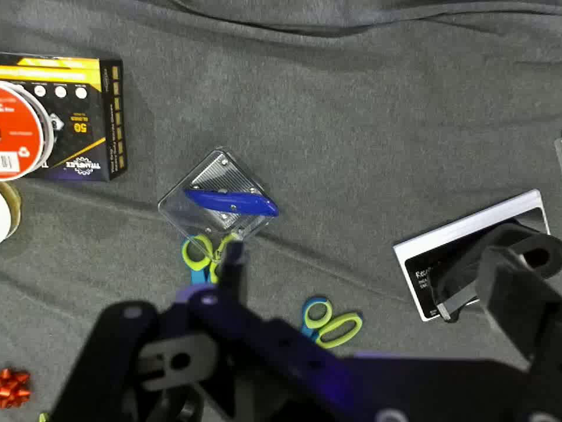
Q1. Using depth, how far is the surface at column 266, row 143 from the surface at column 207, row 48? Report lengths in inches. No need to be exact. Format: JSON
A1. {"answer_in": 5}

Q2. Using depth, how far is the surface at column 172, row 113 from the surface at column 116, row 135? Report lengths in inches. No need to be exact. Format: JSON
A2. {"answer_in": 3}

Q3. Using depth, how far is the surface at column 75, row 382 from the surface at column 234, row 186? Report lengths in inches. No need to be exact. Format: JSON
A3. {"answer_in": 18}

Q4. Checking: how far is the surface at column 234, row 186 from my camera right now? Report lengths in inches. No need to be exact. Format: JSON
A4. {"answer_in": 21}

